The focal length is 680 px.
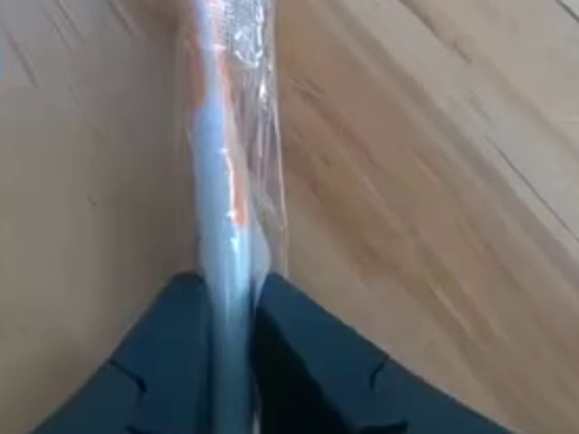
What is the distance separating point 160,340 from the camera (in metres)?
0.079

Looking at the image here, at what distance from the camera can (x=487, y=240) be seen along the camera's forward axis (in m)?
0.117

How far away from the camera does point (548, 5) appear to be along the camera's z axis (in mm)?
132

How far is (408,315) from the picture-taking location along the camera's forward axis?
11.1 centimetres

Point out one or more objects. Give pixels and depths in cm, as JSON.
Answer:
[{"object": "wrapped toothbrush", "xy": [223, 80], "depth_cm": 10.7}]

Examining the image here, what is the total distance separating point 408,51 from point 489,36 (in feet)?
0.052

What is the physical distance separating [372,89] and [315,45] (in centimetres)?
1.2

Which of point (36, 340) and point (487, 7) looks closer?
point (36, 340)

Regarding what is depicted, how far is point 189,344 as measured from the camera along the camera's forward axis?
79 millimetres

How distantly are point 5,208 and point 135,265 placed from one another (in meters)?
0.022

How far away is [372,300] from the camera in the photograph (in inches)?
4.33

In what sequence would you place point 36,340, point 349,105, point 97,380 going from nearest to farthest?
point 97,380 → point 36,340 → point 349,105

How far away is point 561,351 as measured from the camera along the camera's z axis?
116 mm

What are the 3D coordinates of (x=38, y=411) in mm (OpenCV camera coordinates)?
(-36, 28, 94)

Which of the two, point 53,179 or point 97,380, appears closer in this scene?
point 97,380

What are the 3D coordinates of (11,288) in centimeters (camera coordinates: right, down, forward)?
(-4.1, 1.1, 9.6)

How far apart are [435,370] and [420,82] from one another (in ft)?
0.156

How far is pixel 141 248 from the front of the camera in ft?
0.336
